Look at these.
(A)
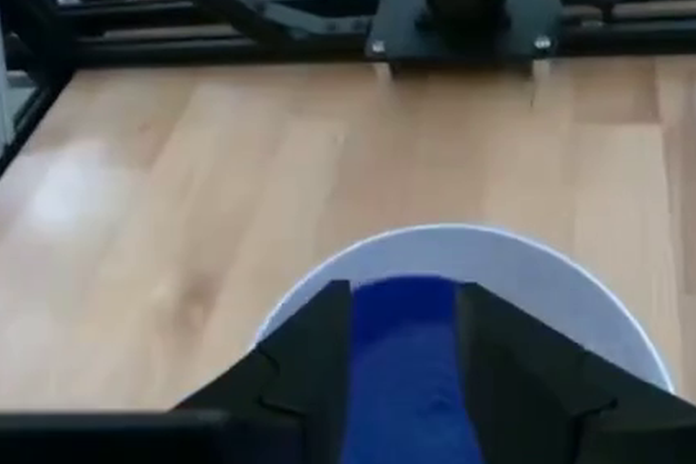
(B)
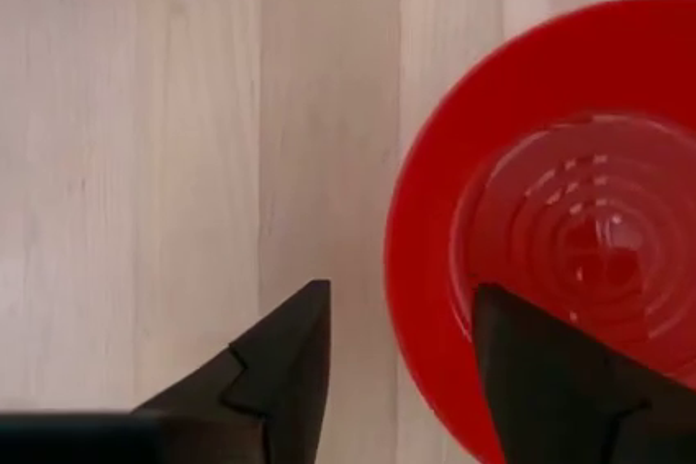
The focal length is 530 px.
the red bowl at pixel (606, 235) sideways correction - 2 inches right
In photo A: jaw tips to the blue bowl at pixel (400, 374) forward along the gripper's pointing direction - 3 inches
